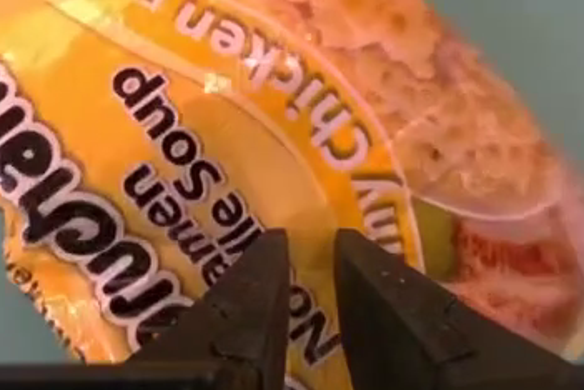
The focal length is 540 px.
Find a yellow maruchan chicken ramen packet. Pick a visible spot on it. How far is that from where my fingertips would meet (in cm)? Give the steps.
Where the fingertips would meet: at (312, 254), depth ≈ 11.0 cm
Yellow maruchan chicken ramen packet: at (275, 170), depth ≈ 10.3 cm
Ahead = object depth - fingertip depth = 10.3 - 11.0 = -0.7 cm
Right of the fingertips ≈ -0.8 cm
Down from the fingertips ≈ -1.7 cm
Distance = √(ahead² + right² + down²) = √((-0.7)² + (-0.8)² + (-1.7)²) = 2.0 cm
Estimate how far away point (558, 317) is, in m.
0.113
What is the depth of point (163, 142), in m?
0.098
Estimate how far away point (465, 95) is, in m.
0.111
